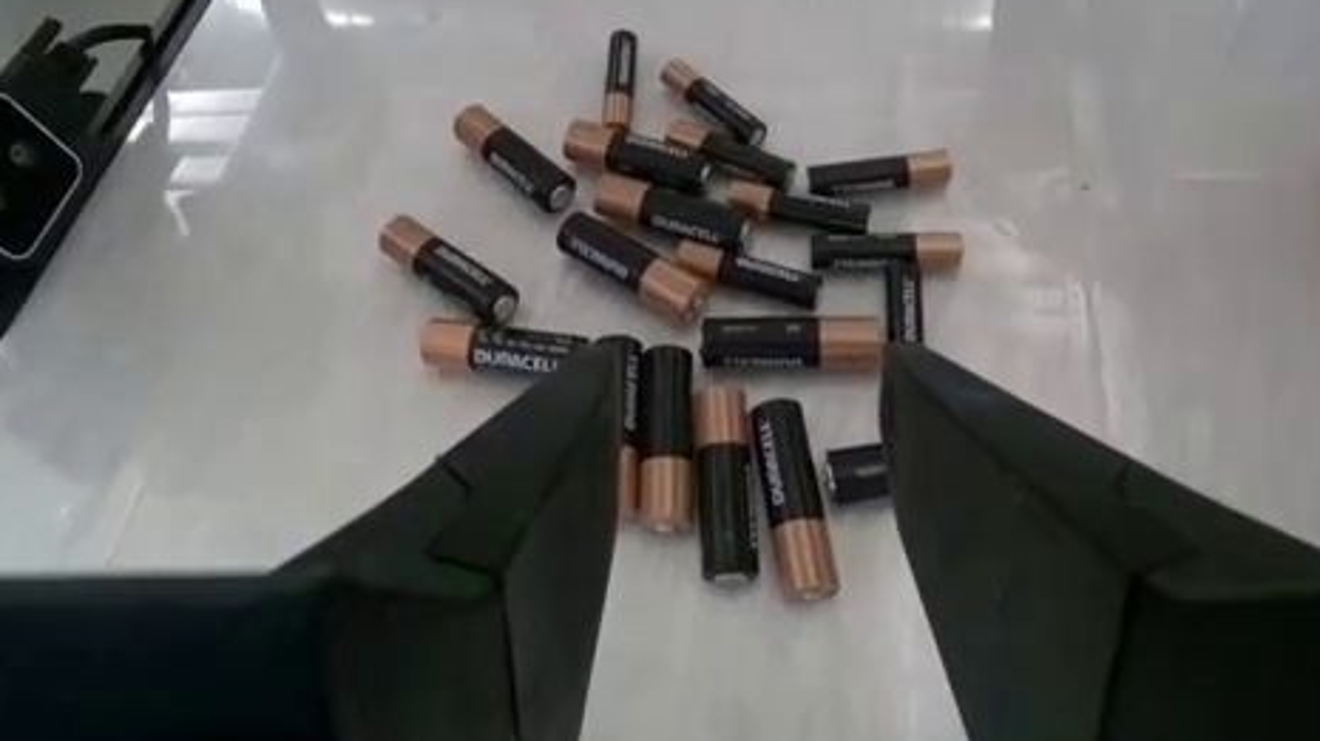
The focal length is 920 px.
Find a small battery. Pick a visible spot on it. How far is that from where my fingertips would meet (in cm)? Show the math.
Where the fingertips would meet: pixel (752, 397), depth ≈ 10.9 cm
Small battery: pixel (722, 430), depth ≈ 23.6 cm
Forward = object depth − fingertip depth = 23.6 − 10.9 = 12.7 cm
Right of the fingertips ≈ 0.5 cm
Down from the fingertips ≈ 3.0 cm
Total distance = √(forward² + right² + down²) = √(12.7² + 0.5² + 3.0²) = 13.1 cm
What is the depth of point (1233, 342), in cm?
24.4
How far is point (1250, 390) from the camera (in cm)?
23.6
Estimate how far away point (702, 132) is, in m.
0.296
